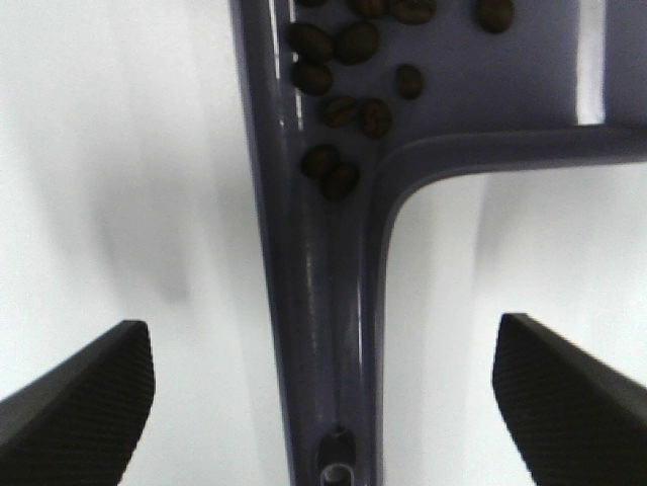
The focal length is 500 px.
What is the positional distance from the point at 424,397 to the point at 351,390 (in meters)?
0.04

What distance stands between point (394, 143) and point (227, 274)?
0.232ft

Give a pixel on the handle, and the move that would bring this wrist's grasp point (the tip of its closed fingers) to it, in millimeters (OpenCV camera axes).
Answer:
(324, 335), offset (1, 6, 46)

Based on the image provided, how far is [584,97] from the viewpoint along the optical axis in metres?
0.14

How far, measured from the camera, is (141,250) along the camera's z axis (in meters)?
0.16

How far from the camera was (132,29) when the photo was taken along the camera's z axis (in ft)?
0.44

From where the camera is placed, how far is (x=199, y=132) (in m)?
0.15

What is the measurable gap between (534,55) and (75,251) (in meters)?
0.15

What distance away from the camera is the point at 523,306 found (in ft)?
0.58

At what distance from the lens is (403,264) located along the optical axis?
0.17m

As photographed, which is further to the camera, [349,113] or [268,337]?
[268,337]

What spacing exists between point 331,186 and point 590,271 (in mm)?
97

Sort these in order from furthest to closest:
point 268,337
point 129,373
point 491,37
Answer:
point 268,337 → point 491,37 → point 129,373

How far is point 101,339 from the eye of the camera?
0.10 metres

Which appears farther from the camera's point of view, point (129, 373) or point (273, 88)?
point (273, 88)

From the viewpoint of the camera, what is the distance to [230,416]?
0.654 feet

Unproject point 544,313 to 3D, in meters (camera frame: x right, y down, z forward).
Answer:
(0.079, 0.033, 0.178)

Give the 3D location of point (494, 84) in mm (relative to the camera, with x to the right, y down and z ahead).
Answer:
(48, -38, 138)
